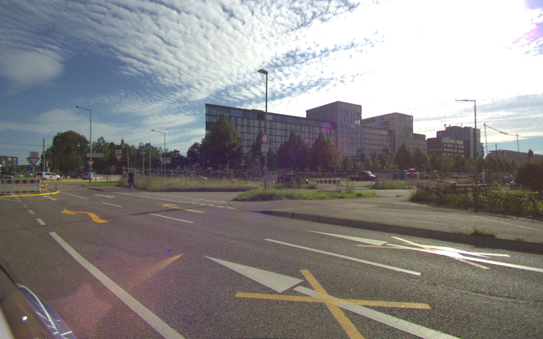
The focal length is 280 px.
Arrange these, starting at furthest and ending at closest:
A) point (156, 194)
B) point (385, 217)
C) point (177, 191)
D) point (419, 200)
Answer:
point (177, 191)
point (156, 194)
point (419, 200)
point (385, 217)

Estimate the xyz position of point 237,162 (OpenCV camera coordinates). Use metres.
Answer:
(-6.85, -1.41, 65.80)

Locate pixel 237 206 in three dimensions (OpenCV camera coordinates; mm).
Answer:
(-1322, 1680, 12774)

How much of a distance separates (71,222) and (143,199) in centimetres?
1006

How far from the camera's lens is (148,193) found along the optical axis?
24016 millimetres

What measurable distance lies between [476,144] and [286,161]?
50.0 meters

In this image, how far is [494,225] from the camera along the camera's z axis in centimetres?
683

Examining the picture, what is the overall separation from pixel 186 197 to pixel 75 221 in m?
10.9

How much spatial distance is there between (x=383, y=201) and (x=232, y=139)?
47.5m

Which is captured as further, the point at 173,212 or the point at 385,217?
the point at 173,212

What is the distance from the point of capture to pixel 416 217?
26.3 feet

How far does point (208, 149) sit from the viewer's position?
59.9m

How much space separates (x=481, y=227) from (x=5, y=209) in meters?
16.8

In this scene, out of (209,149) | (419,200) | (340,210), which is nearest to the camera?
(340,210)

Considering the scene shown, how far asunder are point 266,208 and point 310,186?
23.8 metres

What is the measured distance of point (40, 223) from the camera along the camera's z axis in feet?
27.0

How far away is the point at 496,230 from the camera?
6232 mm

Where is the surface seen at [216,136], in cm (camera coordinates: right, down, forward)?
(-1082, -662, 6037)

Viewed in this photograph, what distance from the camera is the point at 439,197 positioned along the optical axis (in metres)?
13.4

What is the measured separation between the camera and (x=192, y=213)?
10359 millimetres

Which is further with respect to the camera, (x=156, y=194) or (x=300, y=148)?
(x=300, y=148)

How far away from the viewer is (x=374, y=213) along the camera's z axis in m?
8.89

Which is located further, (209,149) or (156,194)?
(209,149)
